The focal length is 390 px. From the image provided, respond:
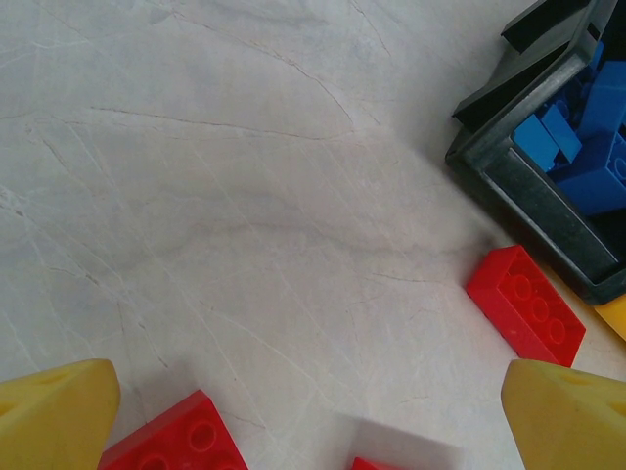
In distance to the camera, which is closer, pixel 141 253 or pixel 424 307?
pixel 141 253

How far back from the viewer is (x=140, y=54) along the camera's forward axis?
158 millimetres

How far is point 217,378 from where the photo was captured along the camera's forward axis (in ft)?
0.480

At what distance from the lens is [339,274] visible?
0.581 ft

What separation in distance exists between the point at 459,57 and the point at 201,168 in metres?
0.186

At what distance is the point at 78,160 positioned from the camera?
0.463 ft

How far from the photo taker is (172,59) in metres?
0.164

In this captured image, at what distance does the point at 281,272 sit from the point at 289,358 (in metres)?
0.036

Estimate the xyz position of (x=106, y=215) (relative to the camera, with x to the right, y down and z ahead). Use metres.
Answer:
(-0.074, -0.007, 0.141)

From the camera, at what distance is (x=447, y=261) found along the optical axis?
0.206 meters

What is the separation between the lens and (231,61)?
0.576 feet

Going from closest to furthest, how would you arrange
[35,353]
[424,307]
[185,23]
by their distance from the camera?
1. [35,353]
2. [185,23]
3. [424,307]

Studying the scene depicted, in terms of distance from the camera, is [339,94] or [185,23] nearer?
[185,23]

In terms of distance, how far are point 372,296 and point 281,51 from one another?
0.417ft

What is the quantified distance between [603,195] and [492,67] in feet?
0.355

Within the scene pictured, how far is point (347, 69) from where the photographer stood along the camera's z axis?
0.204 m

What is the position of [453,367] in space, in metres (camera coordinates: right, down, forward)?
(0.074, 0.067, 0.194)

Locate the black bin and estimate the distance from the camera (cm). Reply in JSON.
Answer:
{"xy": [528, 196], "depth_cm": 18.5}
